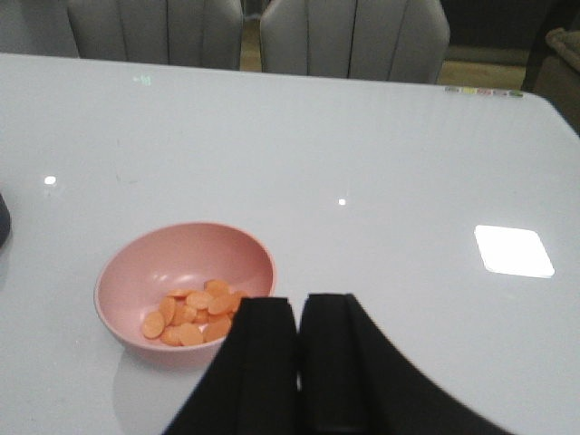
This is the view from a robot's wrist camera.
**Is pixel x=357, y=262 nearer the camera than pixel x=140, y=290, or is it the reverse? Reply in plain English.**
Of the two, pixel x=357, y=262 and pixel x=140, y=290, the one nearest the camera is pixel x=140, y=290.

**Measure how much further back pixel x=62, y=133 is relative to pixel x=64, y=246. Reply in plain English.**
The depth of pixel x=62, y=133 exceeds that of pixel x=64, y=246 by 189mm.

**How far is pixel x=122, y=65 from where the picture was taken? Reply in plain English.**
The z-distance from the camera to pixel x=122, y=65 is 867mm.

